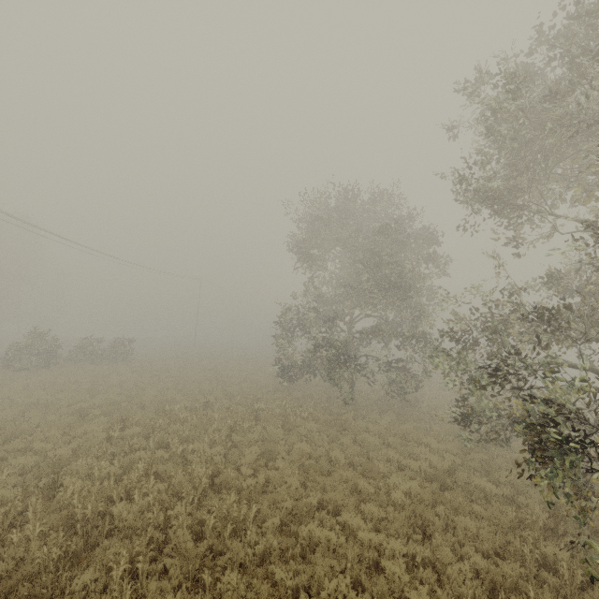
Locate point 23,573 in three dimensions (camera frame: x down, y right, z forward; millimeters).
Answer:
(4785, -4817, 5234)

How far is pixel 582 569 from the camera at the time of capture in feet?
20.0

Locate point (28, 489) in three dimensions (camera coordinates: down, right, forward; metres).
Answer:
(4.82, -6.86, 7.58)

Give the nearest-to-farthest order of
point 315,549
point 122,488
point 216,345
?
point 315,549
point 122,488
point 216,345

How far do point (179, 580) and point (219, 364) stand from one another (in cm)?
2645

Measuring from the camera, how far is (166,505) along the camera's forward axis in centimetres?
723

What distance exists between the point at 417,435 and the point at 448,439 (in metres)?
1.75

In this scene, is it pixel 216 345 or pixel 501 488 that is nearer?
pixel 501 488

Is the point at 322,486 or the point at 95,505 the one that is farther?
the point at 322,486

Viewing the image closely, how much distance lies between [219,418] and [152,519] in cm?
771

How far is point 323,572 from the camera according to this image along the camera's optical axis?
5613 millimetres

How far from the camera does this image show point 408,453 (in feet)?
37.2

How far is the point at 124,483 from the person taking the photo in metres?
7.74

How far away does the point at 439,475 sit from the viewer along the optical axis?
980cm

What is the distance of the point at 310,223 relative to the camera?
19250 millimetres

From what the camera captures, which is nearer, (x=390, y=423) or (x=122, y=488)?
(x=122, y=488)

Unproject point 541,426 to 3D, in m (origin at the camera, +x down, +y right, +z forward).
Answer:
(2.25, 4.29, 5.31)

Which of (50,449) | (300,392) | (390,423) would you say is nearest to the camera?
(50,449)

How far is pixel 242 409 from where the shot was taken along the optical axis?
15.7 metres

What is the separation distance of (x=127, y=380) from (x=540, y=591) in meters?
23.9

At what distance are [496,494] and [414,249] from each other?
12.6m

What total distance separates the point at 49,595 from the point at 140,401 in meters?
12.3

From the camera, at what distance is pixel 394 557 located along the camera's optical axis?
6.45 metres
